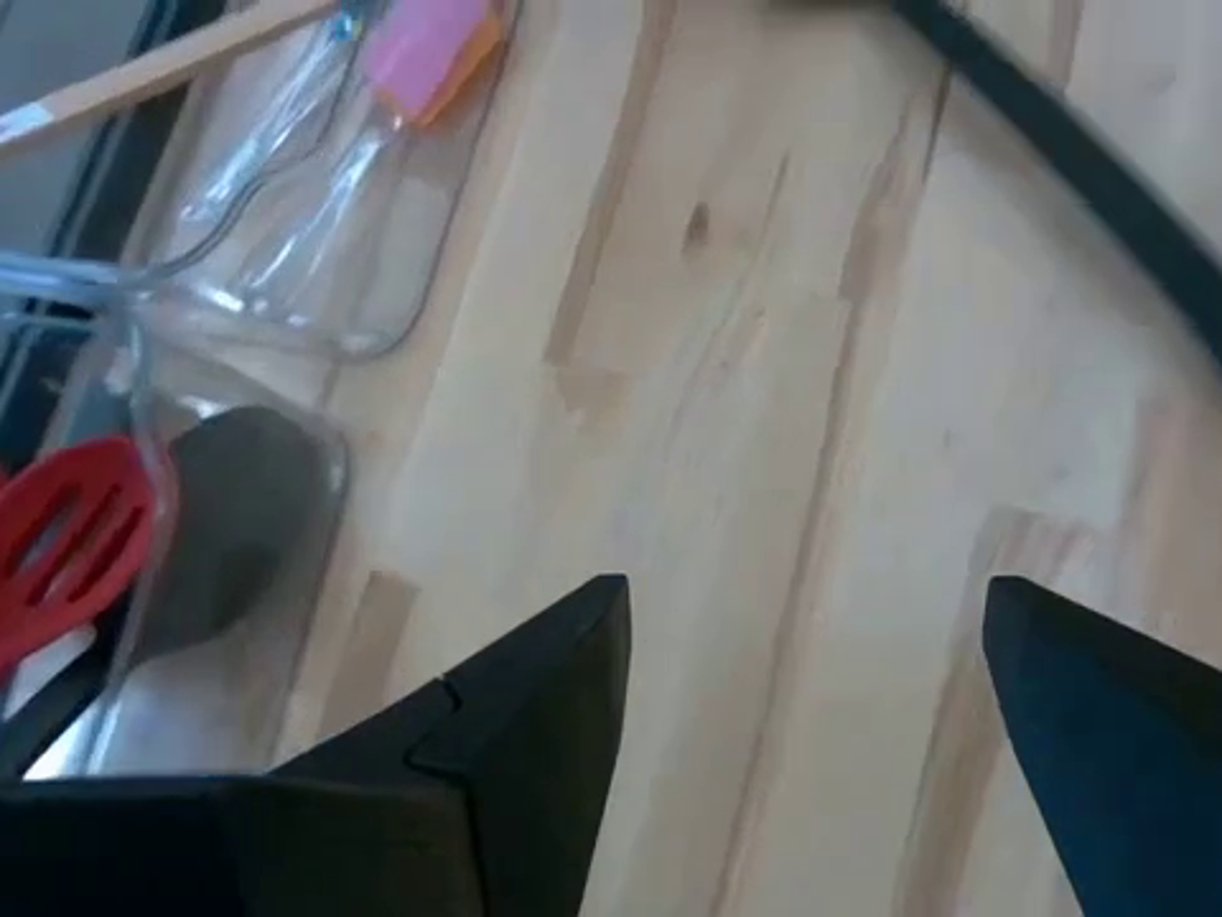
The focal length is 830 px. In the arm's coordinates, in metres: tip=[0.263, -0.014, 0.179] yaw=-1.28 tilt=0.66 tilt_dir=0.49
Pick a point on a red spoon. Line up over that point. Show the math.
Red spoon: pixel (47, 546)
Where the gripper would land: (849, 675)
Offset right in the picture ~ -0.278 m
Offset up in the picture ~ 0.045 m
Picture right, in the arm's axes = (cos(yaw), sin(yaw)) = (cos(-1.28), sin(-1.28)) = (0.287, -0.958)
Picture up, in the arm's axes = (-sin(yaw), cos(yaw)) = (0.958, 0.287)
Move = offset right * picture right + offset up * picture up = -0.278 * (0.287, -0.958) + 0.045 * (0.958, 0.287) = (-0.037, 0.279) m
Target = tip + move = (0.263, -0.014) + (-0.037, 0.279) = (0.226, 0.265) m
Length of the move = sqrt((-0.037)**2 + 0.279**2) = 0.281 m
Lined up before the move (within 0.02 m)? 0.281 >= 0.02, so no
